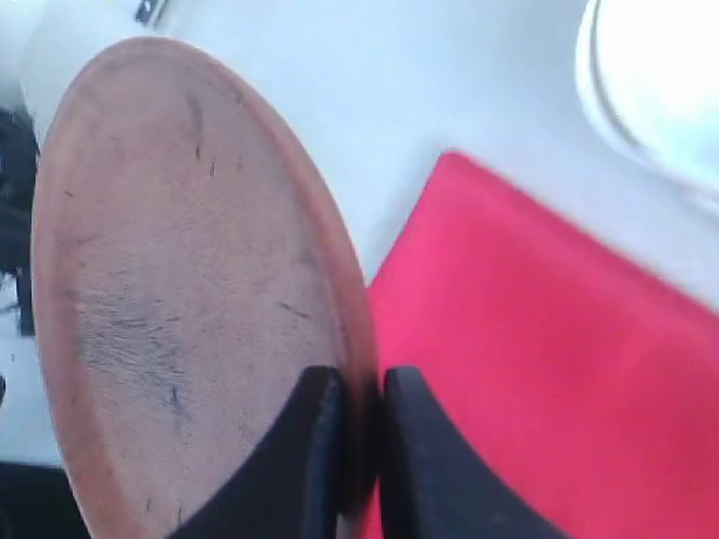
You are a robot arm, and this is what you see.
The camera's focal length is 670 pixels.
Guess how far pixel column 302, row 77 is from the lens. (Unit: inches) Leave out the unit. 25.3
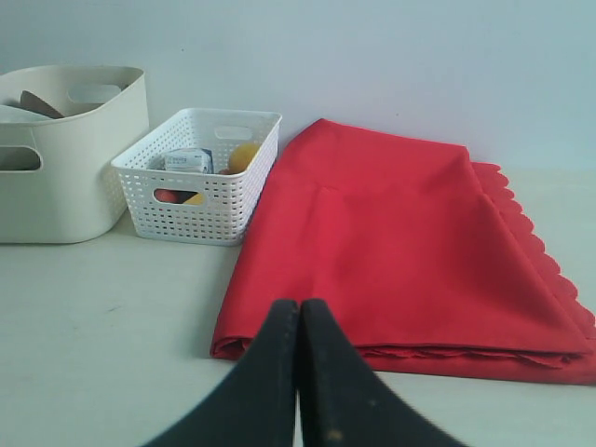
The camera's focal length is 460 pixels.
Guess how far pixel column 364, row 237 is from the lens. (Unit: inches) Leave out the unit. 19.9
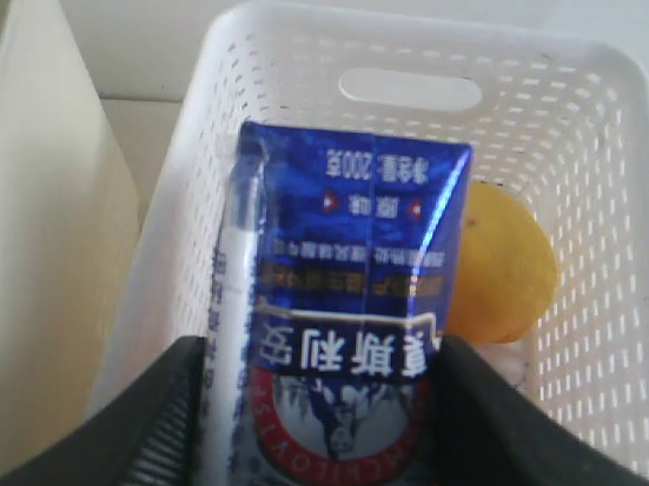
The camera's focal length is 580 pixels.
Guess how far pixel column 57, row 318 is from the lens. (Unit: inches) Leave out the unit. 6.2
